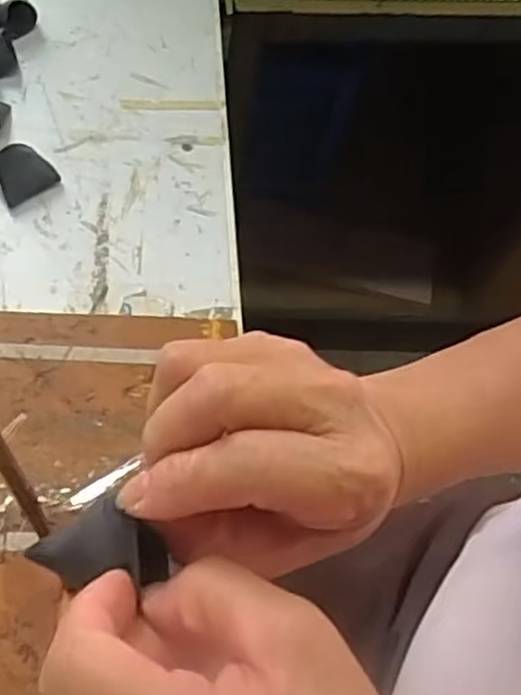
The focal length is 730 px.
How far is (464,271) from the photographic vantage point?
1.216 meters

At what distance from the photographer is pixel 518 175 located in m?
1.113

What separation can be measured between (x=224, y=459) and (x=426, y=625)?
0.745 feet

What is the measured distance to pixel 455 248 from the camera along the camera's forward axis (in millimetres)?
1194

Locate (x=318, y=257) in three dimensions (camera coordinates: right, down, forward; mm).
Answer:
(88, -149, 1189)

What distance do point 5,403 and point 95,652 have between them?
25.5 centimetres

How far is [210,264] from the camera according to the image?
487 millimetres

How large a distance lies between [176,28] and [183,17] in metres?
0.020

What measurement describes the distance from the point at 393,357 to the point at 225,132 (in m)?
0.894

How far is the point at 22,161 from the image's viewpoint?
19.01 inches

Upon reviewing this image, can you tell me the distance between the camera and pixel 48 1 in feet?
1.950

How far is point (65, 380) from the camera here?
0.417 metres

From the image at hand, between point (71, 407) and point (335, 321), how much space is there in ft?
2.835

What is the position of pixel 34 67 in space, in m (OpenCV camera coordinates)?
(-0.184, -0.228, 0.550)

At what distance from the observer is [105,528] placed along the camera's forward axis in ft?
0.719

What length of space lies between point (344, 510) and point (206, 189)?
344 mm

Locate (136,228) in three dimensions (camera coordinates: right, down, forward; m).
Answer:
(-0.086, -0.083, 0.491)

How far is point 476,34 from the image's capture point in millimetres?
695
